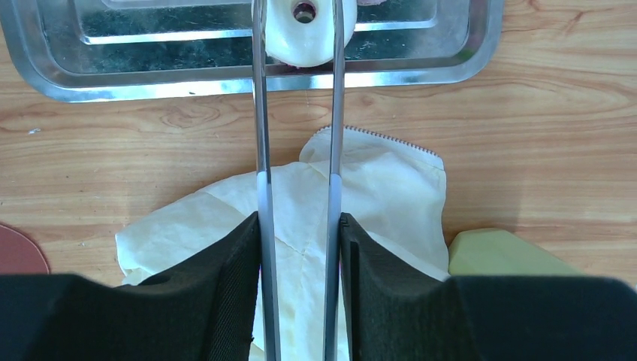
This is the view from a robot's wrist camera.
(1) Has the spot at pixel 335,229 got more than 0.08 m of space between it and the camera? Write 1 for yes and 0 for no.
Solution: 1
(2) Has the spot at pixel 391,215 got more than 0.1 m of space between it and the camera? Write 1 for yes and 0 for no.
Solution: 1
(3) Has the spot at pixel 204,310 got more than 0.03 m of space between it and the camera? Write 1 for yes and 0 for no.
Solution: 1
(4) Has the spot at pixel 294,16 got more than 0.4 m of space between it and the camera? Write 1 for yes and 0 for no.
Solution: 0
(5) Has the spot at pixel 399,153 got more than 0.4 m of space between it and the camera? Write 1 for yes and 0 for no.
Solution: 0
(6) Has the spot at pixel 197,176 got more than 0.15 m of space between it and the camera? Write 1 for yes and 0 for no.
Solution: 1
